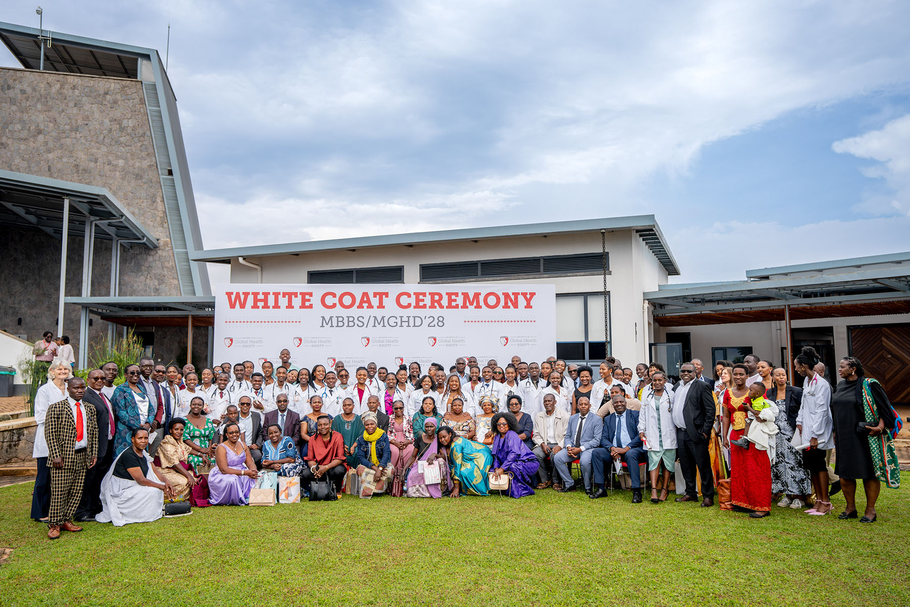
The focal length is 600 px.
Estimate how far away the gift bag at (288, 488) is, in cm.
753.1
